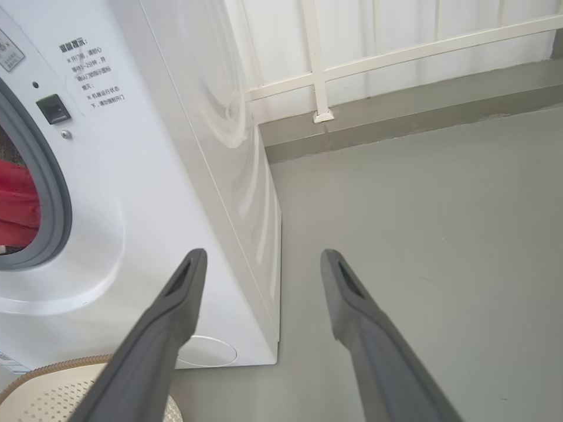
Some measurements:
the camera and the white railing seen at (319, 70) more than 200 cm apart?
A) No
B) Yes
A

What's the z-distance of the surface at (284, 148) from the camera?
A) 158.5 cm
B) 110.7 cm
B

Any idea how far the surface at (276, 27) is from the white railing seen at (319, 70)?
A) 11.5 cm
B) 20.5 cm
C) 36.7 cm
B

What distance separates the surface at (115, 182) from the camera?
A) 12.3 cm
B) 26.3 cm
B

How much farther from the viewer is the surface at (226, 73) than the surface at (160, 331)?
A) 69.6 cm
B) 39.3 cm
B

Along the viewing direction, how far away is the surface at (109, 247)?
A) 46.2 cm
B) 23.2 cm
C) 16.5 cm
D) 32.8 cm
D

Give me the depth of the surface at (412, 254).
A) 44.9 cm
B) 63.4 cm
B

